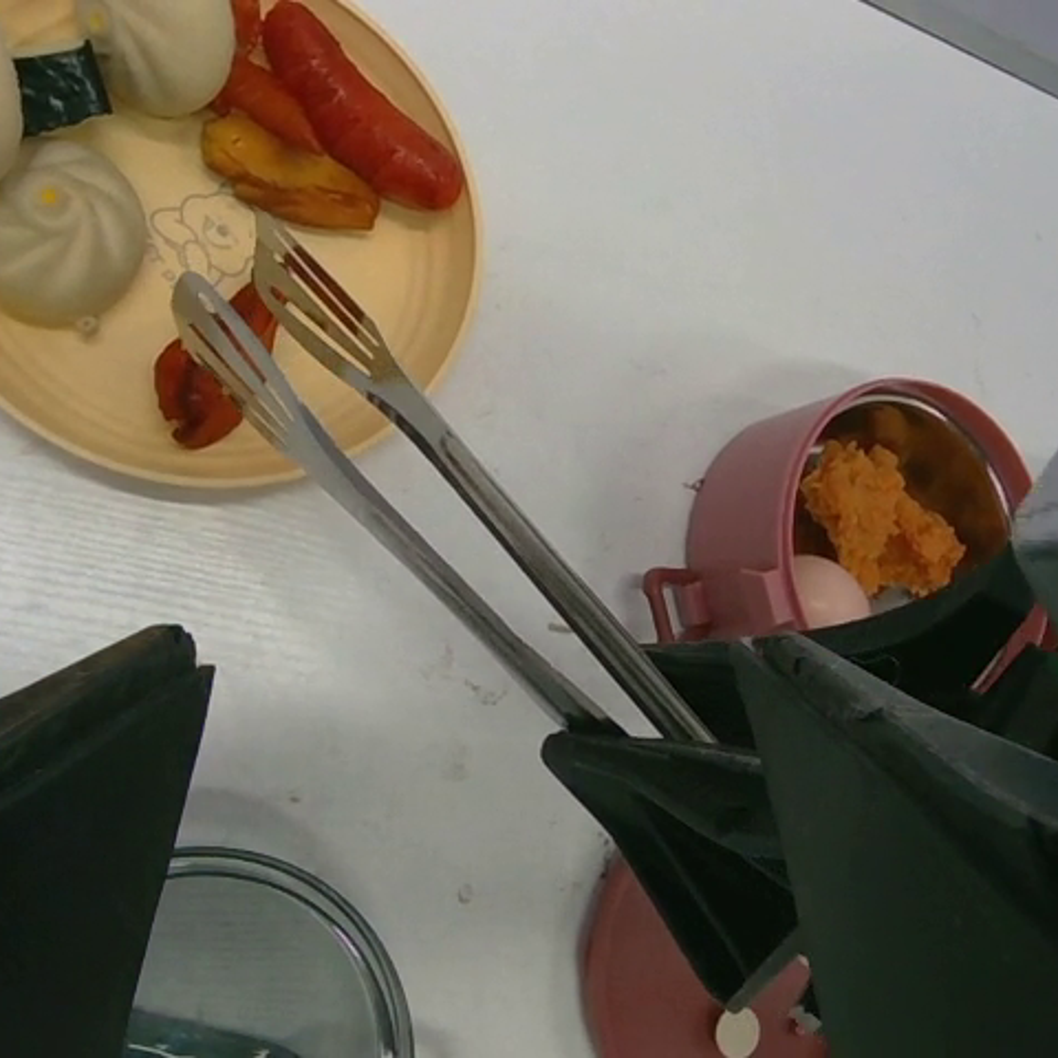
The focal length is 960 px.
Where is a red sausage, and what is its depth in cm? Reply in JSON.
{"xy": [373, 137], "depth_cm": 34.9}
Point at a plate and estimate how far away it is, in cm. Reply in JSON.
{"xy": [62, 375], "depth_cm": 32.5}
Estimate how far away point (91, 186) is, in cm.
30.4
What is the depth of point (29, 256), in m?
0.299
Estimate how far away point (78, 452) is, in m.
0.304
